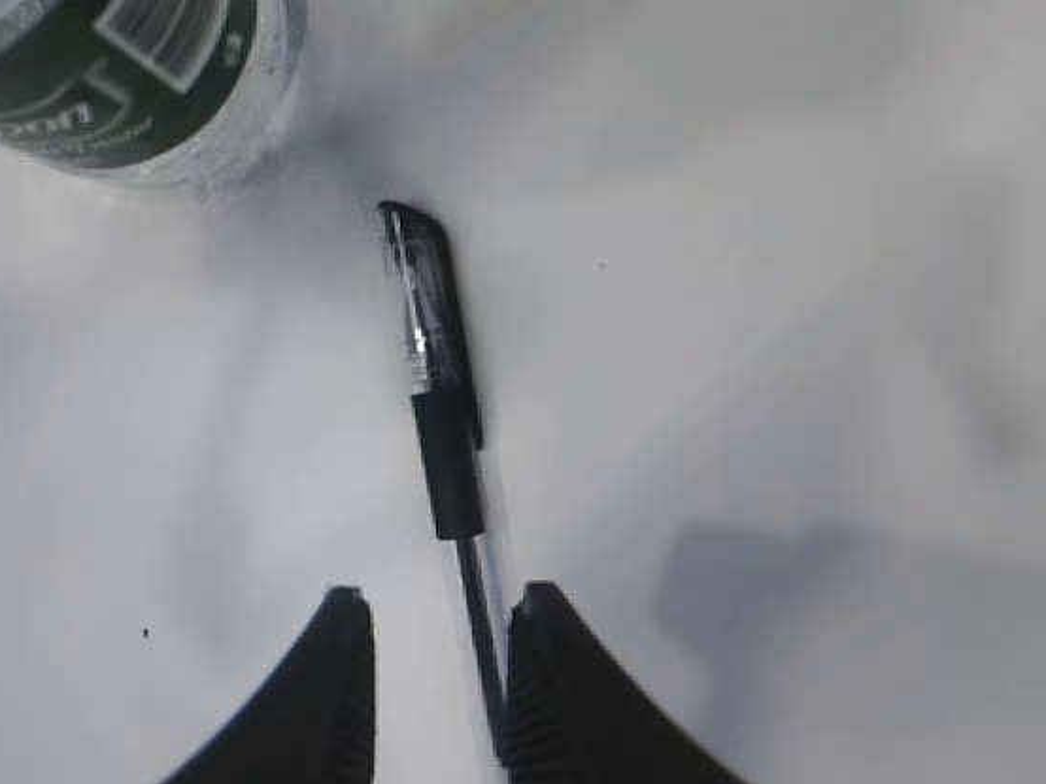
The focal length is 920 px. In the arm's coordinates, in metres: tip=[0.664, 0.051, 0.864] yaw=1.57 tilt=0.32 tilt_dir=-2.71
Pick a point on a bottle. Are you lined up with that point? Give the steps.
Bottle: at (84, 76)
Spot straight below the gripper: (474, 502)
Offset right in the image ≈ -0.051 m
Offset up in the image ≈ 0.072 m
Image right, in the arm's axes = (cos(yaw), sin(yaw)) = (cos(1.57), sin(1.57)) = (0.001, 1.000)
Image up, in the arm's axes = (-sin(yaw), cos(yaw)) = (-1.000, 0.001)
Move = offset right × image right + offset up × image up = -0.051 × (0.001, 1.000) + 0.072 × (-1.000, 0.001) = (-0.072, -0.051) m
Target = tip + move = (0.664, 0.051) + (-0.072, -0.051) = (0.592, 0.000) m
Distance to move = √((-0.072)² + (-0.051)²) = 0.088 m
Lined up (within 0.02 m)? 0.088 ≥ 0.02, so no
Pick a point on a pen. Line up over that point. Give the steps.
Pen: at (438, 407)
Spot straight below the gripper: (474, 502)
Offset right in the image ≈ -0.007 m
Offset up in the image ≈ 0.019 m
Image right, in the arm's axes = (cos(yaw), sin(yaw)) = (cos(1.57), sin(1.57)) = (0.001, 1.000)
Image up, in the arm's axes = (-sin(yaw), cos(yaw)) = (-1.000, 0.001)
Move = offset right × image right + offset up × image up = -0.007 × (0.001, 1.000) + 0.019 × (-1.000, 0.001) = (-0.019, -0.007) m
Target = tip + move = (0.664, 0.051) + (-0.019, -0.007) = (0.645, 0.044) m
Distance to move = √((-0.019)² + (-0.007)²) = 0.02025 m
Already lined up (within 0.02 m)? 0.02025 ≥ 0.02, so no
